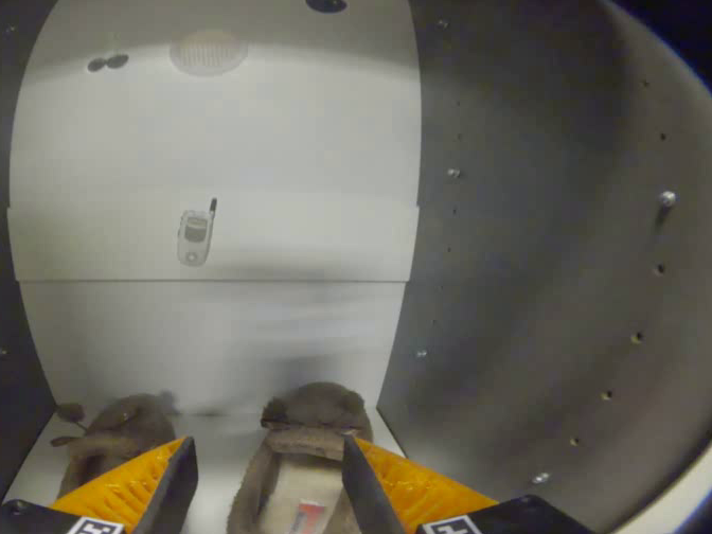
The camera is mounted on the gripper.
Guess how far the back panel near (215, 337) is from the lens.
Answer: Around 0.264 m
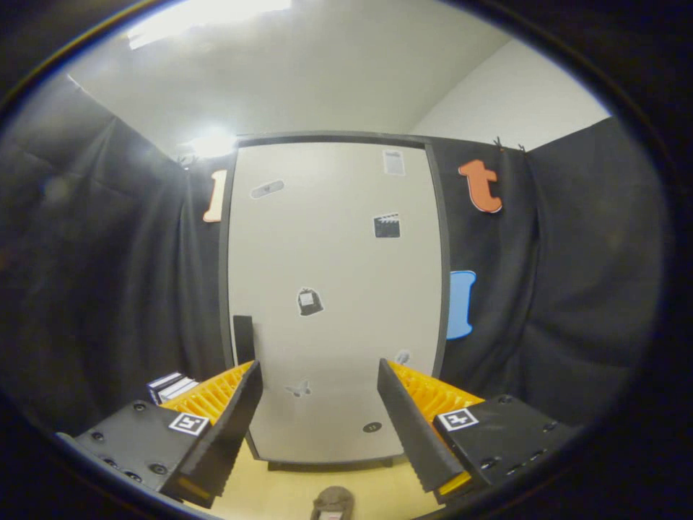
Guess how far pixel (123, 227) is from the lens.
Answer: Around 0.604 m
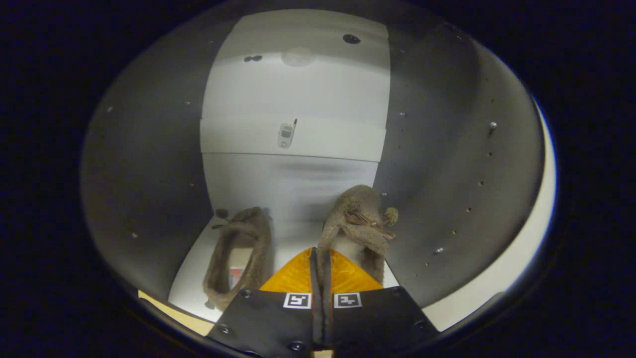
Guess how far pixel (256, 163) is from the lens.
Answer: Around 0.272 m
